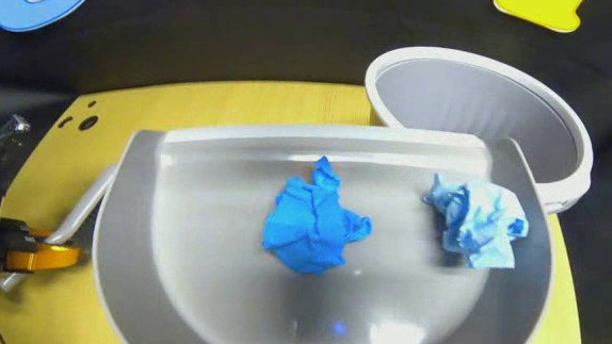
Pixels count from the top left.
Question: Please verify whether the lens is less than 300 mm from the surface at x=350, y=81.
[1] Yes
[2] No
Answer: 2

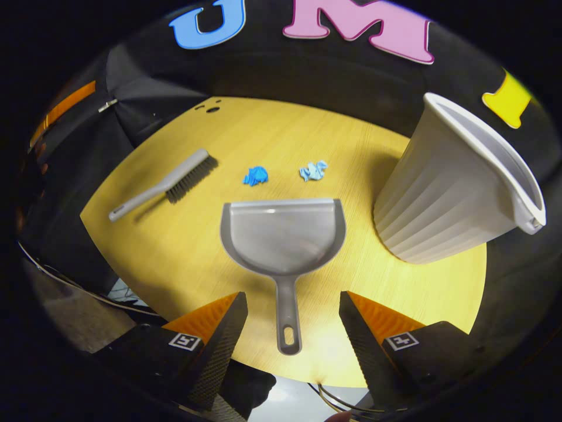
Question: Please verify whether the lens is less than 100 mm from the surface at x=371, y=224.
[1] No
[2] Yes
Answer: 1

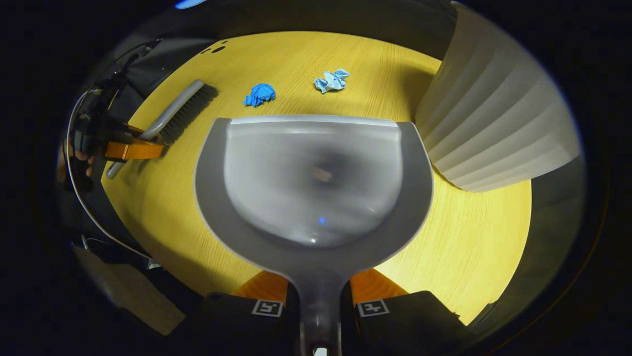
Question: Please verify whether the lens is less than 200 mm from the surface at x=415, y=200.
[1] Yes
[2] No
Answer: 1

